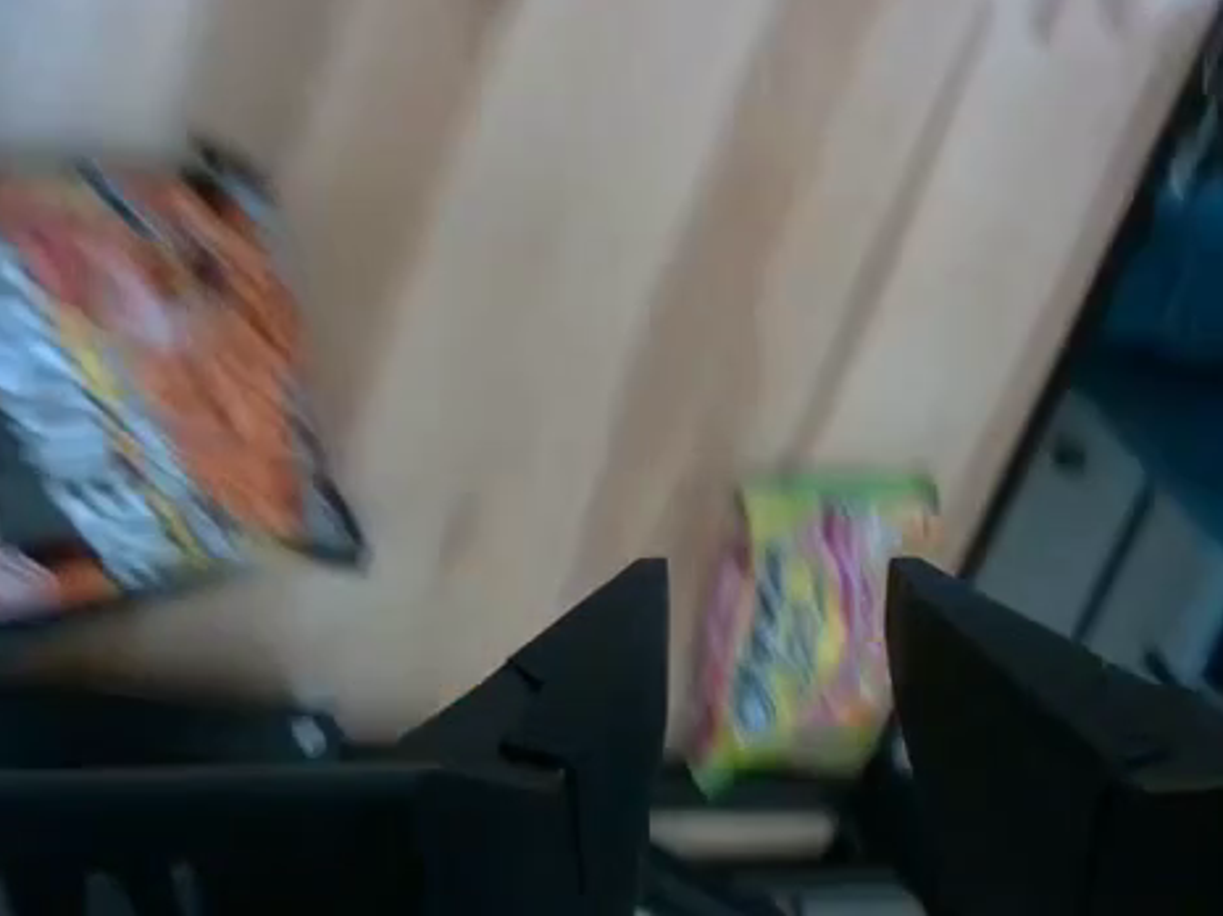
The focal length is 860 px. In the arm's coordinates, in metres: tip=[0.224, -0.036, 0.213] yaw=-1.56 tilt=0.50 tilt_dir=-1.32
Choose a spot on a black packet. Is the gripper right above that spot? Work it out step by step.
Black packet: at (74, 419)
Spot straight below the gripper: (434, 377)
Error right in the image ≈ -0.100 m
Error up in the image ≈ 0.002 m
Image right, in the arm's axes = (cos(yaw), sin(yaw)) = (cos(-1.56), sin(-1.56)) = (0.011, -1.000)
Image up, in the arm's axes = (-sin(yaw), cos(yaw)) = (1.000, 0.011)
Move = error right × image right + error up × image up = -0.100 × (0.011, -1.000) + 0.002 × (1.000, 0.011) = (0.001, 0.100) m
Goal = tip + move = (0.224, -0.036) + (0.001, 0.100) = (0.225, 0.064) m
Length of the move = √(0.001² + 0.100²) = 0.100 m
Lined up (within 0.02 m)? 0.100 ≥ 0.02, so no
